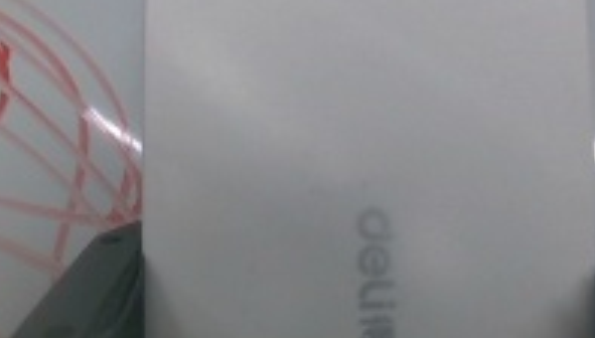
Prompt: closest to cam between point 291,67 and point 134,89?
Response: point 291,67

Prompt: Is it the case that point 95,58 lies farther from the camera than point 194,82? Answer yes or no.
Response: yes

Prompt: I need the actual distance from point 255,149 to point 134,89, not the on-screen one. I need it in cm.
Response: 5.9 centimetres

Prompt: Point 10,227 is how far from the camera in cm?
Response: 13.5 centimetres

